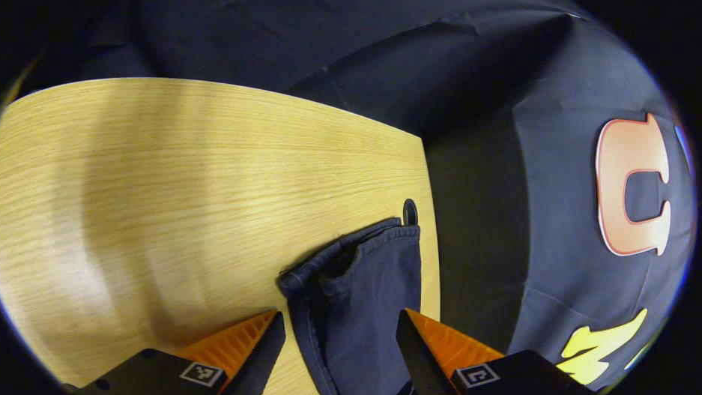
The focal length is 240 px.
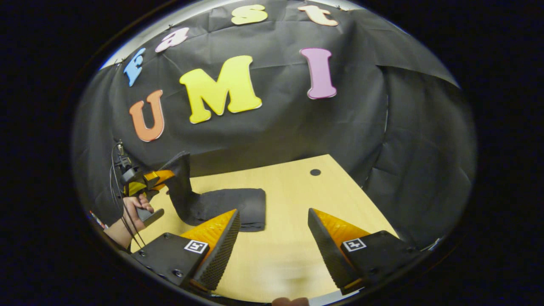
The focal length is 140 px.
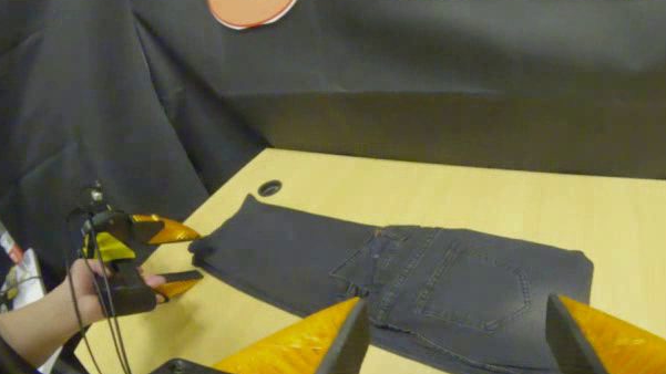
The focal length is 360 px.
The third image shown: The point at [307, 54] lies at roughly 592mm from the camera.
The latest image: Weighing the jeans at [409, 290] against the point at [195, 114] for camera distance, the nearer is the jeans at [409, 290].
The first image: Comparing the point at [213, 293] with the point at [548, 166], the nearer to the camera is the point at [213, 293].
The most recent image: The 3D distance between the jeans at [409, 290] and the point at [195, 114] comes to 730mm.
